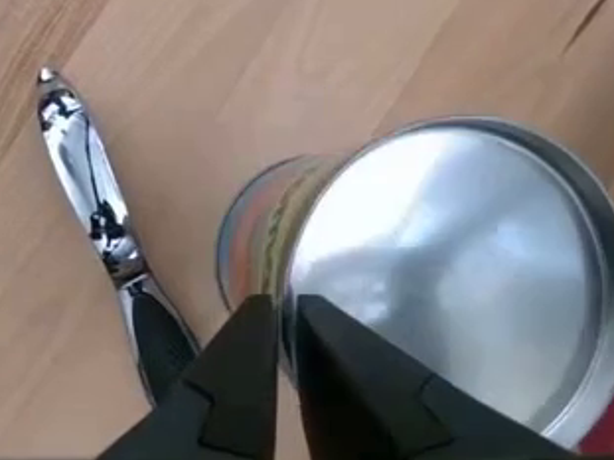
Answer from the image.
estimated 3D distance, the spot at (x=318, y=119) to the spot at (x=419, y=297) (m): 0.107
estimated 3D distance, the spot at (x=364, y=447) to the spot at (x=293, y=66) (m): 0.154
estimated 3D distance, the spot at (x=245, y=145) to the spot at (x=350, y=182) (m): 0.098
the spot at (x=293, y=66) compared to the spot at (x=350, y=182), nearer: spot at (x=350, y=182)
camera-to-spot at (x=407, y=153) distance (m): 0.115
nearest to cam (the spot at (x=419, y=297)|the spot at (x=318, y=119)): spot at (x=419, y=297)
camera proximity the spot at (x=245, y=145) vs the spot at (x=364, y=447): spot at (x=364, y=447)
